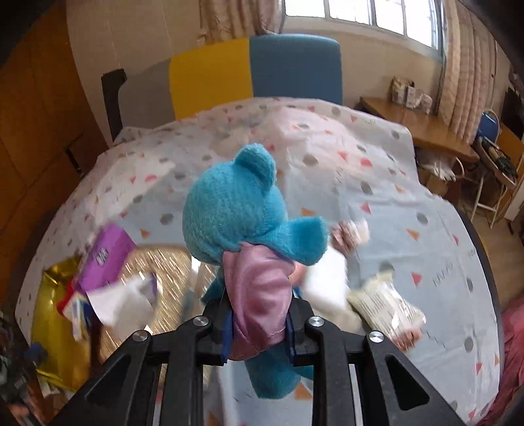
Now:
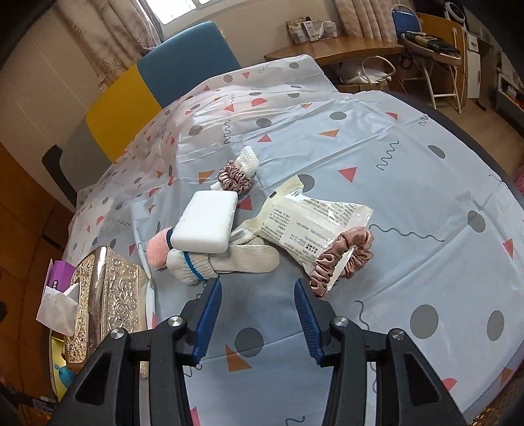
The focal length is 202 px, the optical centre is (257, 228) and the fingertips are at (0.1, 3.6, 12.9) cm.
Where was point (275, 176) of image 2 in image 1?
[369, 252]
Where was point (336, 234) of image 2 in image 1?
[405, 328]
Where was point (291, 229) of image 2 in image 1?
[383, 314]
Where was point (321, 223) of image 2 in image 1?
[401, 317]
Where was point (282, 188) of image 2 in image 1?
[381, 275]
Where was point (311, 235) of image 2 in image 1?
[393, 323]
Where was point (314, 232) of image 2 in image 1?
[395, 322]
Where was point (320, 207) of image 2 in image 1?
[403, 306]
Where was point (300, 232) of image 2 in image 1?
[387, 319]
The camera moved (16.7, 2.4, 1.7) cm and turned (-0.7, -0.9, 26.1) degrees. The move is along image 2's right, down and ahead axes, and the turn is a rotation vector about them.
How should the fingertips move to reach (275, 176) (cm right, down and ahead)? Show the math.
Same point in image 1: (369, 252)
Lens distortion: too large to triangulate
Depth ≈ 28.5 cm
Right of the camera ≈ 2.6 cm
Down from the camera ≈ -7.6 cm
Offset = (right, down, depth) - fingertips = (2.6, -7.6, 28.5) - (0.1, 3.6, 12.9) = (2.5, -11.2, 15.6) cm
Is that point where the fingertips would close? no
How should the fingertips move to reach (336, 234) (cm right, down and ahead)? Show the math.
Same point in image 1: (405, 328)
Lens distortion: too large to triangulate
Depth ≈ 17.0 cm
Right of the camera ≈ 7.1 cm
Down from the camera ≈ 0.5 cm
Offset = (right, down, depth) - fingertips = (7.1, 0.5, 17.0) - (0.1, 3.6, 12.9) = (7.0, -3.1, 4.1) cm
Is that point where the fingertips would close? no
